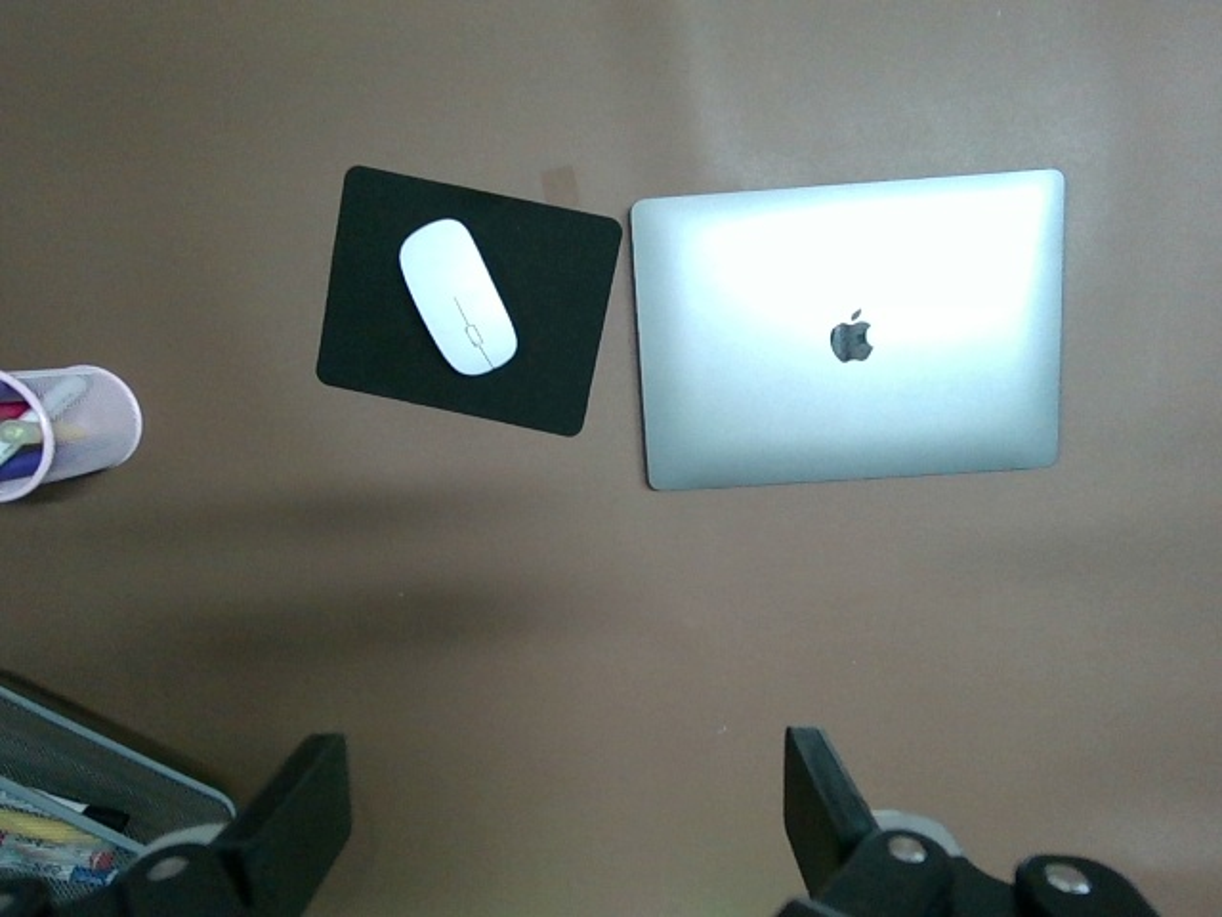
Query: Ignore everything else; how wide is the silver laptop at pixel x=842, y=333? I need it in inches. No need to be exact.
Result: 8 in
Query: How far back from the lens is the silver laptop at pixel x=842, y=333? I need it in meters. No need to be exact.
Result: 0.53 m
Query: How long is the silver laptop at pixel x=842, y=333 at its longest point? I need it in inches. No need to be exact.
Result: 12 in
